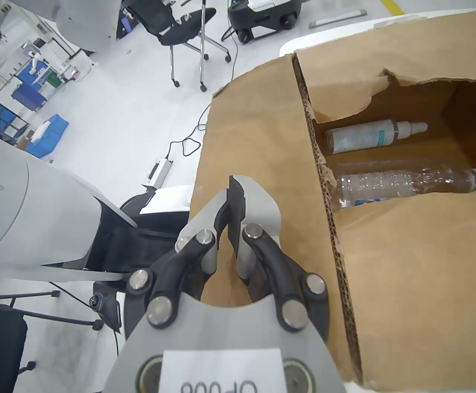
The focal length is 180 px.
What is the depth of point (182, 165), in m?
1.315
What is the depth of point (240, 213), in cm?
10.2
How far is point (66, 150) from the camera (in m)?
2.077
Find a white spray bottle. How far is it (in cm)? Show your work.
Pixel: (372, 136)
Endpoints: (375, 121), (379, 146)
Span in pixels = sqrt((379 - 375)**2 + (146 - 121)**2) = 25 px
Physical span ~ 3.7 cm
Depth = focal length * physical span / span in pixels = 180 * 3.7 / 25 = 26.6 cm
